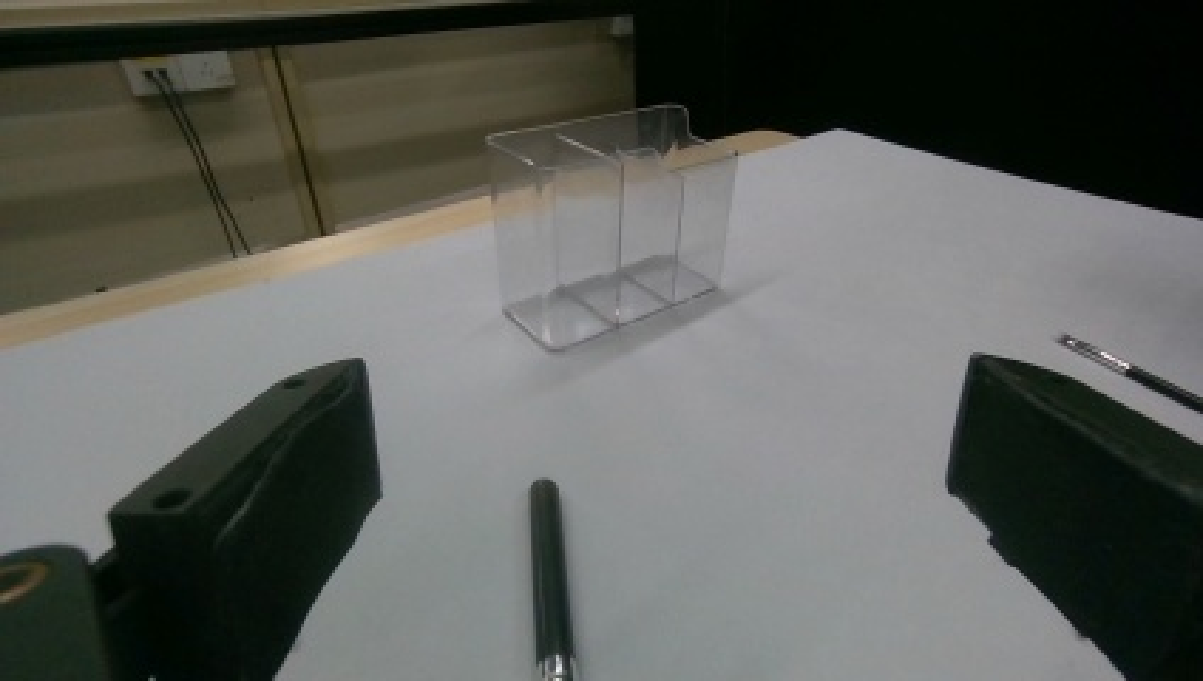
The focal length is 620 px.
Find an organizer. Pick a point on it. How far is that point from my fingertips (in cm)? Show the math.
Where the fingertips would meet: at (654, 381), depth ≈ 11.4 cm
Organizer: at (611, 185), depth ≈ 29.4 cm
Ahead = object depth - fingertip depth = 29.4 - 11.4 = 18.0 cm
Right of the fingertips ≈ -0.5 cm
Down from the fingertips ≈ -8.2 cm
Straight-line distance = sqrt(ahead^2 + right^2 + down^2) = sqrt(18.0^2 + (-0.5)^2 + (-8.2)^2) = 19.8 cm
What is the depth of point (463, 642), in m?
0.196
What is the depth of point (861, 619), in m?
0.203
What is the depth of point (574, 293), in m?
0.315
